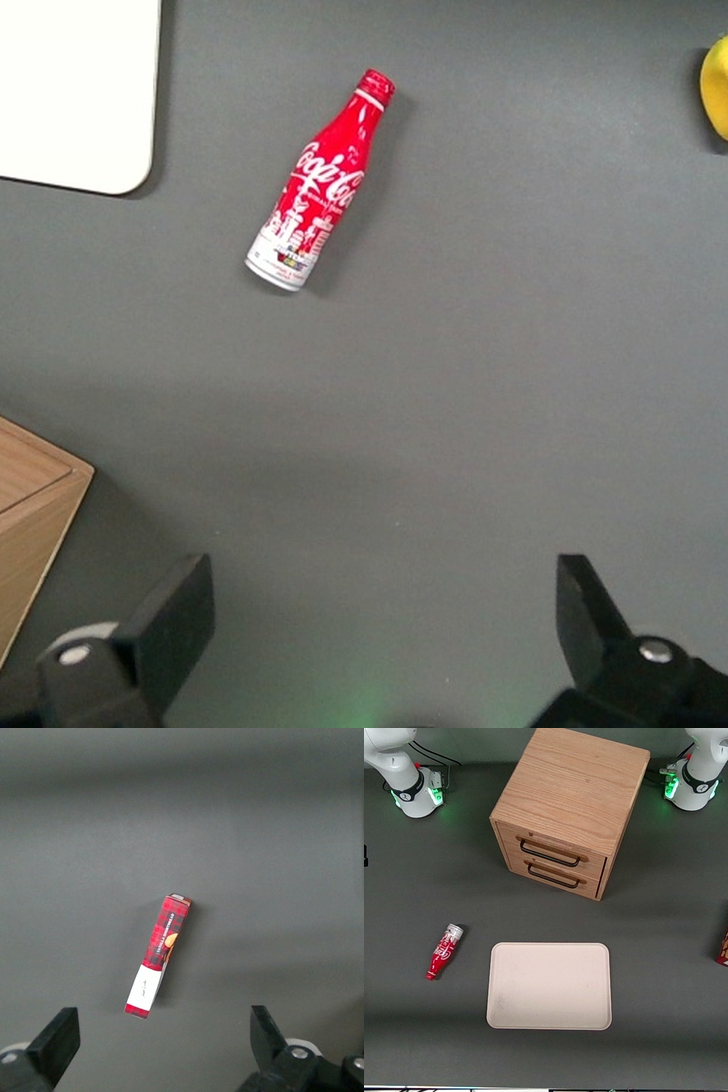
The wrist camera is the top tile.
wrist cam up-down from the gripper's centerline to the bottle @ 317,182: Up 16 centimetres
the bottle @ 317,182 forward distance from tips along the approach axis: 32 centimetres
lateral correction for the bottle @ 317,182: Left
